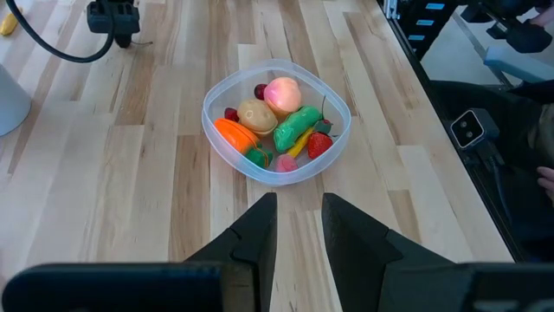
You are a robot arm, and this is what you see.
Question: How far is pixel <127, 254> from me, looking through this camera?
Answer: 29.1 centimetres.

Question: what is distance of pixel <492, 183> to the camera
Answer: 38.7 centimetres.

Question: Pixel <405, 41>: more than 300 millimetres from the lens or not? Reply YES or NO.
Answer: YES.

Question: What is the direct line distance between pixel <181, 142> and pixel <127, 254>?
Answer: 14.9 centimetres.

